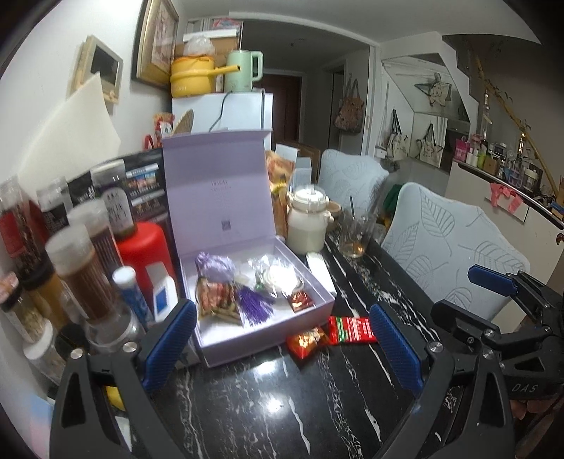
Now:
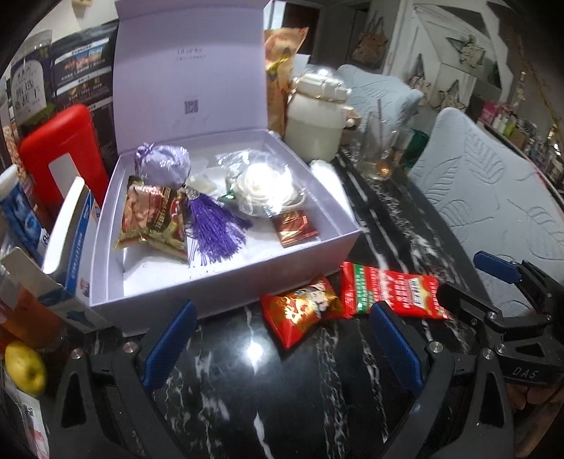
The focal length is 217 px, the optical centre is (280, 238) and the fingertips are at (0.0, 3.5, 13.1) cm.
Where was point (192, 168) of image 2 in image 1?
[236, 270]
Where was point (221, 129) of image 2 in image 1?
[247, 239]
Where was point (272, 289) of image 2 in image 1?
[291, 334]
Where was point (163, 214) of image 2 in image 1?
[226, 299]
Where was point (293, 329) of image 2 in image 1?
[304, 350]
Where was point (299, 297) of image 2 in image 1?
[305, 335]
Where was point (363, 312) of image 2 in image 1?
[343, 342]
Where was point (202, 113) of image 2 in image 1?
[233, 229]
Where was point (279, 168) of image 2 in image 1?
[287, 266]
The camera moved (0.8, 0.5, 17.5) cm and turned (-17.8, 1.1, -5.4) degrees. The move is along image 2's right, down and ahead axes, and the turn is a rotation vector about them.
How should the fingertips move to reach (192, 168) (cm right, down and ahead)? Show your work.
Same point in image 1: (236, 270)
Lens distortion: too large to triangulate
Depth ≈ 28.8 cm
Right of the camera ≈ -12.9 cm
Down from the camera ≈ -10.2 cm
Offset = (right, down, depth) - fingertips = (-12.9, -10.2, 28.8) - (0.0, 3.5, 13.1) = (-12.9, -13.7, 15.7) cm
Would closing now pinch that exact spot? no
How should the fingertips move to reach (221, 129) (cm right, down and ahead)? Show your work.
Same point in image 1: (247, 239)
Lens distortion: too large to triangulate
Depth ≈ 27.1 cm
Right of the camera ≈ -8.4 cm
Down from the camera ≈ -15.5 cm
Offset = (right, down, depth) - fingertips = (-8.4, -15.5, 27.1) - (0.0, 3.5, 13.1) = (-8.4, -19.0, 14.0) cm
Would closing now pinch that exact spot? no
